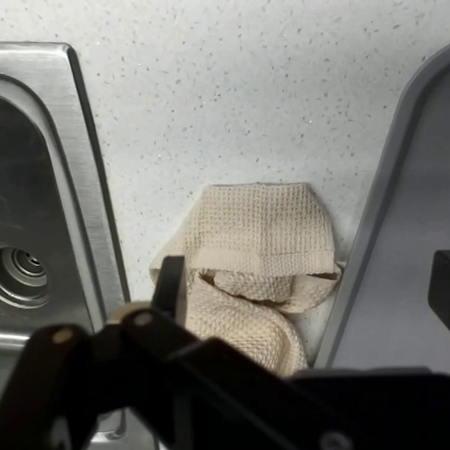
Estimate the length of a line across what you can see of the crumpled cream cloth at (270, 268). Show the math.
Actual size ≈ 14.1 cm
Edges: (180, 225), (329, 296)
Size in the image = √((329 - 180)² + (296 - 225)²) = 165 px
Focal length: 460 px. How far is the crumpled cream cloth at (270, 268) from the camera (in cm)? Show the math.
Distance from the camera = focal length · actual size / size in the image = 460 · 14.1 / 165 = 39.3 cm
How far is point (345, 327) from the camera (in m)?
0.427
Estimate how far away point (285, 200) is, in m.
0.358
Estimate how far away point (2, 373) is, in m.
0.660
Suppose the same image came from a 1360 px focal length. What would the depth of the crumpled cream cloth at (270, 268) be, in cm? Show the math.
Distance from the camera = focal length · actual size / size in the image = 1360 · 14.1 / 165 = 116.2 cm
